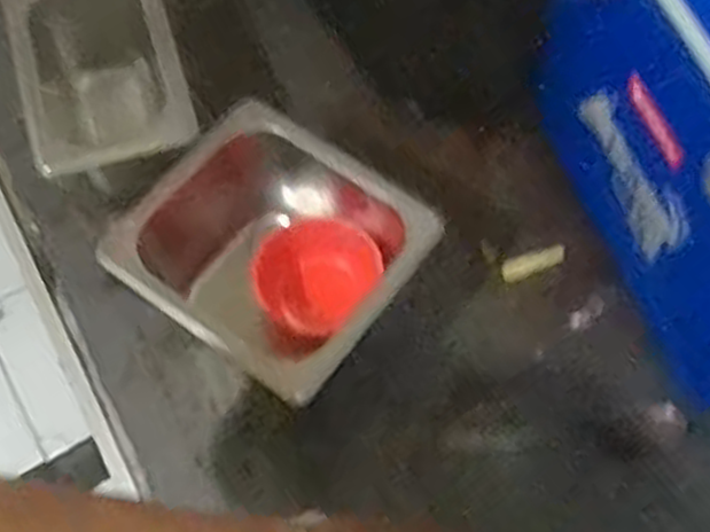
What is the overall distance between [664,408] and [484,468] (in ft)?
0.429

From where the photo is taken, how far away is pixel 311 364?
56.1 centimetres

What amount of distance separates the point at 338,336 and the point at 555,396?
6.84 inches

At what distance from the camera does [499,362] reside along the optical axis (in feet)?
2.150

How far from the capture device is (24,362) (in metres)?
1.607

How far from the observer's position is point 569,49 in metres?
0.611

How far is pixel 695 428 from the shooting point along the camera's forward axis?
0.614m

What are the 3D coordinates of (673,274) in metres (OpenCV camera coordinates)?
(0.214, 0.006, 0.599)

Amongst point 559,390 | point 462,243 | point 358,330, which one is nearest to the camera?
point 358,330

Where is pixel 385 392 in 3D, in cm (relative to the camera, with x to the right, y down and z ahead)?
(2.3, 9.2, 65.4)

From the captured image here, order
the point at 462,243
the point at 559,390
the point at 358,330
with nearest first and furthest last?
1. the point at 358,330
2. the point at 559,390
3. the point at 462,243

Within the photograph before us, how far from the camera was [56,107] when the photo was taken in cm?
73.1

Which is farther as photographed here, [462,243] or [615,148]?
[462,243]

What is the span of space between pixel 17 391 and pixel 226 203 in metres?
1.053

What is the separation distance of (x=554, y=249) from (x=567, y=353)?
0.087 metres

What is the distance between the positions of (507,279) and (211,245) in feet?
0.762

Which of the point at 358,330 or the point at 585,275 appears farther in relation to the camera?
the point at 585,275

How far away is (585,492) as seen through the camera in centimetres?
61.0

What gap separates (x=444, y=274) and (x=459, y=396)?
99 mm

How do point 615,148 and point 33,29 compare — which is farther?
point 33,29

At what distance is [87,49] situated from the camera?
0.739 metres

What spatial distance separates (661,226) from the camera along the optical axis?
591 millimetres

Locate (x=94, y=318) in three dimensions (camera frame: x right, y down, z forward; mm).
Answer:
(-196, 39, 687)
